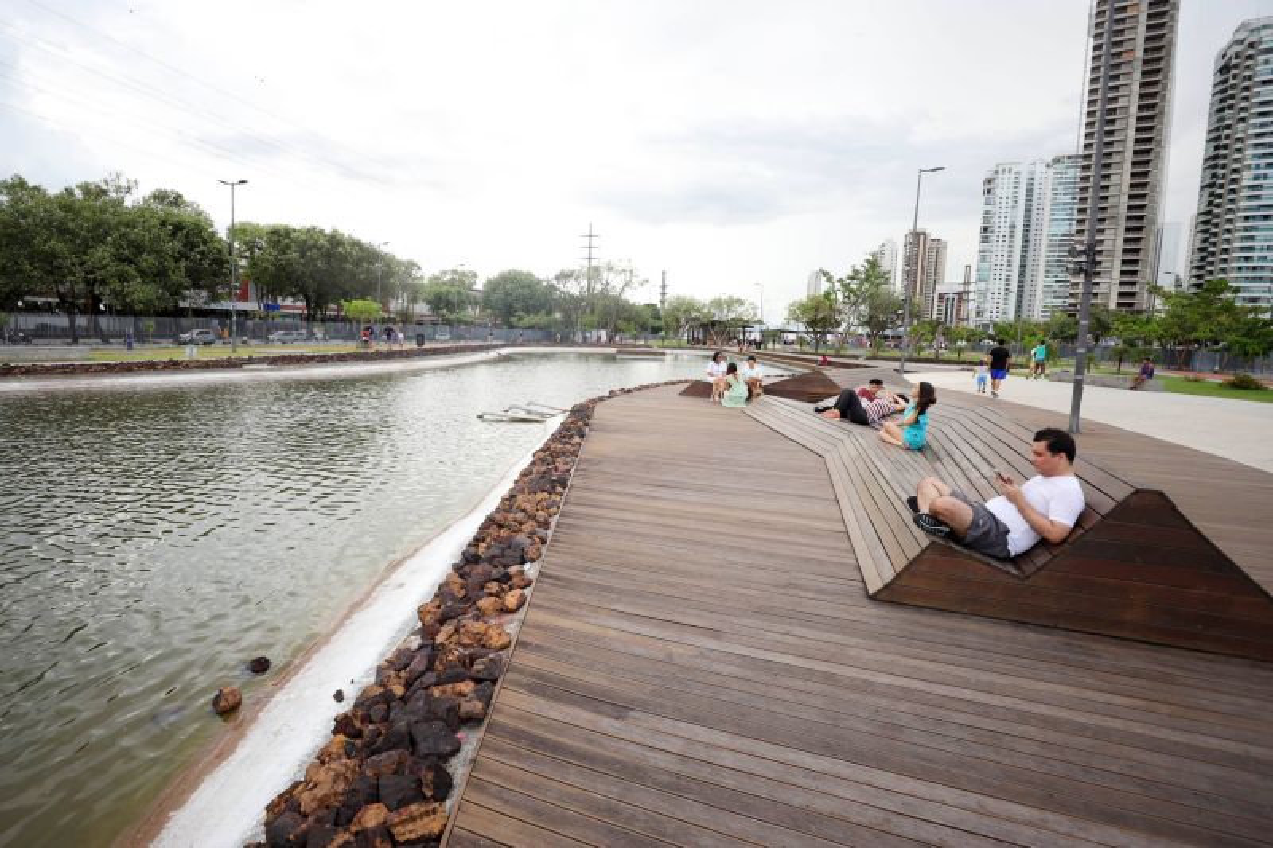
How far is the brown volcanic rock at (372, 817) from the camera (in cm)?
279.5
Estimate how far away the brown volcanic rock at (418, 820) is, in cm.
271.9
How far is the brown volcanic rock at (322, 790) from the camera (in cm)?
317.8
